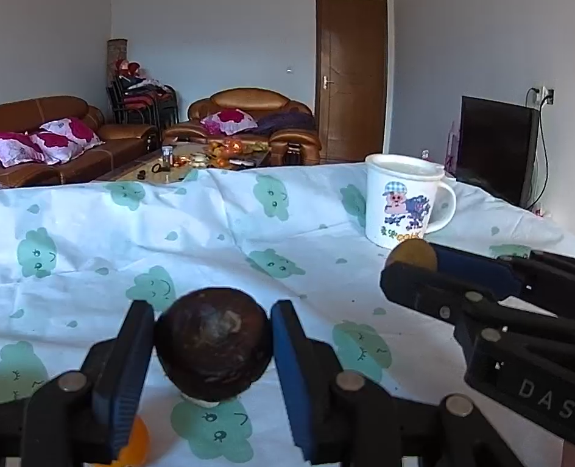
Camera-to-dark fruit range, in feet? Digits only. 0.3
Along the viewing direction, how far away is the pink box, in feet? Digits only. Can't see any pink box
is the camera less than 10 ft away from pixel column 510, row 75
(yes/no) Yes
What's the z-distance of pixel column 187, row 290 from the camera, in feet? Digits only. 1.0
